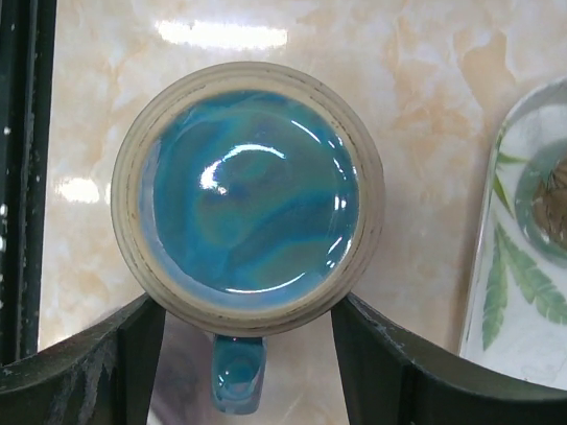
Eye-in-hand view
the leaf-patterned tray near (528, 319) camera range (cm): 23.3
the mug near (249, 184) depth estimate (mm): 120
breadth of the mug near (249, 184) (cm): 8.1
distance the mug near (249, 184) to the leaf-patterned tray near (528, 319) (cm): 20.4
